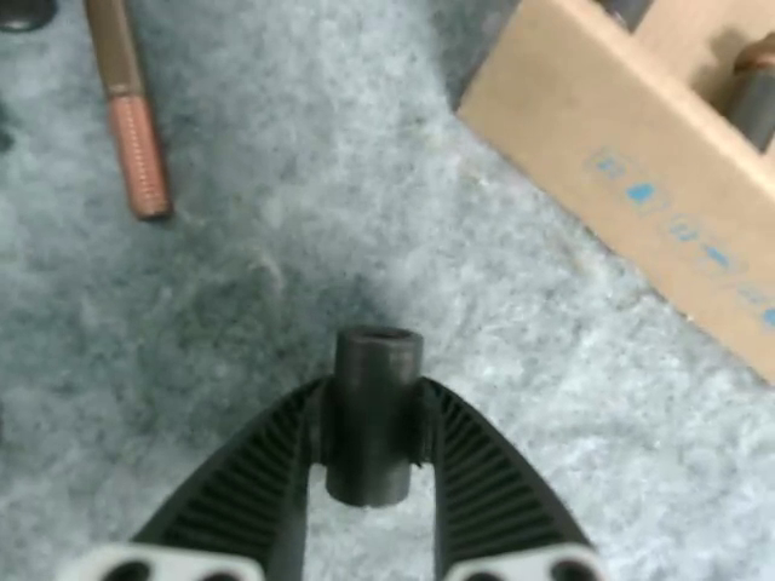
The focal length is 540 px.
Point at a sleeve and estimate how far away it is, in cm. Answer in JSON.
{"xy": [378, 356], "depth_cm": 10.6}
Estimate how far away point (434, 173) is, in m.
0.142
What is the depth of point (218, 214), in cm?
13.0
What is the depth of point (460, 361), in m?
0.136
